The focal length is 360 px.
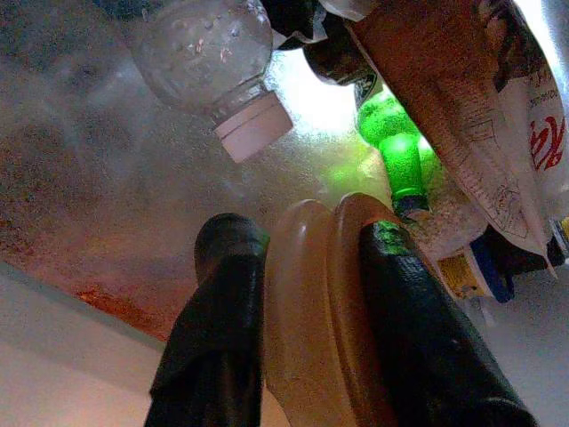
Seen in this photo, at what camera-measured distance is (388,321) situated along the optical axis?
0.199 feet

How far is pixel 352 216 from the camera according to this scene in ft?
0.287

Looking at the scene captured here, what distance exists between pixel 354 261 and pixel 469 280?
371mm

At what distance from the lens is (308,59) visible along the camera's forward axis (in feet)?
0.891

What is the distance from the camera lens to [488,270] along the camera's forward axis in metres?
0.384

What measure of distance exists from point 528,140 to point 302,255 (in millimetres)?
218

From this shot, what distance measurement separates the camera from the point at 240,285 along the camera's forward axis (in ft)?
0.215

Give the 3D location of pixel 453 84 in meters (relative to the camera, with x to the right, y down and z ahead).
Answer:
(0.101, -0.078, 0.222)

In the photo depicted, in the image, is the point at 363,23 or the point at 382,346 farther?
the point at 363,23

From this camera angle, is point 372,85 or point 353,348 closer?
point 353,348

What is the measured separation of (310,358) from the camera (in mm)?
64

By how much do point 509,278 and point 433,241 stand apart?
0.543ft

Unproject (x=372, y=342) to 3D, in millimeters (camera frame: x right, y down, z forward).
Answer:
(15, 24, 66)

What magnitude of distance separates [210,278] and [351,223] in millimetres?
35

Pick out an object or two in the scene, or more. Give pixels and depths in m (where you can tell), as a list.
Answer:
- clear bottle (214, 53)
- green bottle (400, 156): 0.326 m

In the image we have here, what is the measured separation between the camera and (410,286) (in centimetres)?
6.2

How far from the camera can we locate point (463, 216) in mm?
314

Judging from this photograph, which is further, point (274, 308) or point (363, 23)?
point (363, 23)
